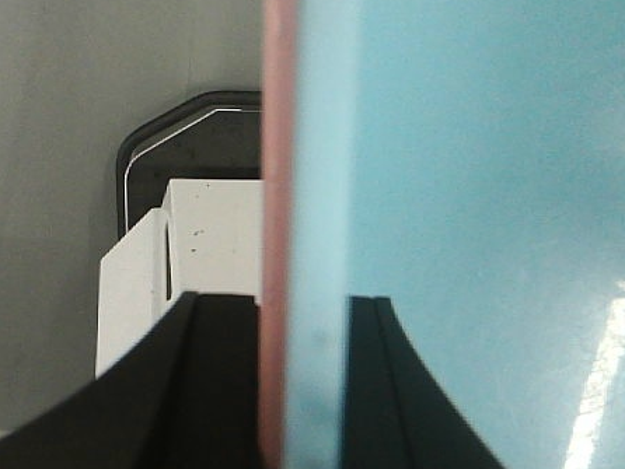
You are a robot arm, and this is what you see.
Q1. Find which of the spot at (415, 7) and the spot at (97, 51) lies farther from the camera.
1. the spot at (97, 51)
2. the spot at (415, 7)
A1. 1

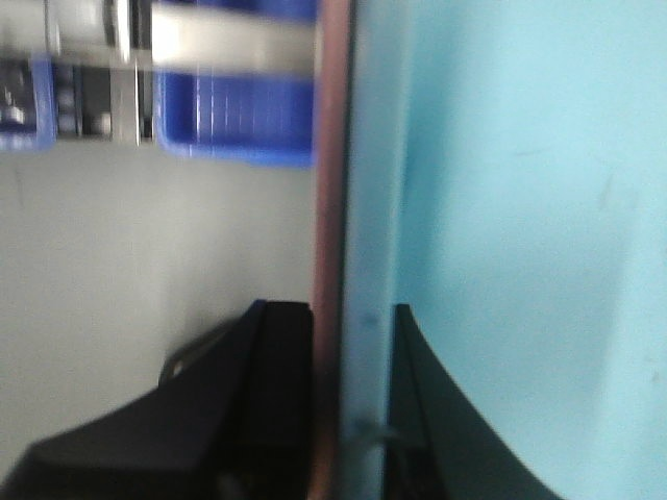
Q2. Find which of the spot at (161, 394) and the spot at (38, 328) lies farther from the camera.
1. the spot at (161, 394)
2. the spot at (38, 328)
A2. 2

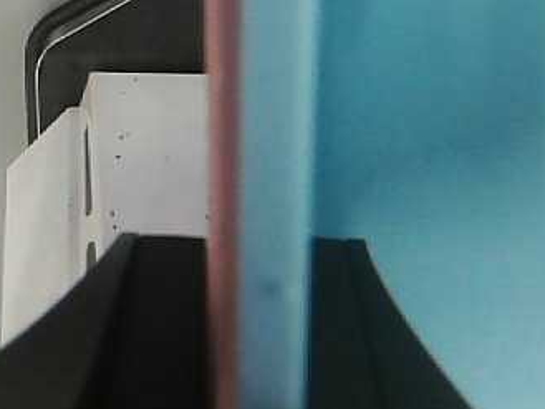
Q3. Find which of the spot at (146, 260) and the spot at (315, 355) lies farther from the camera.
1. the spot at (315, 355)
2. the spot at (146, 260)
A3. 2

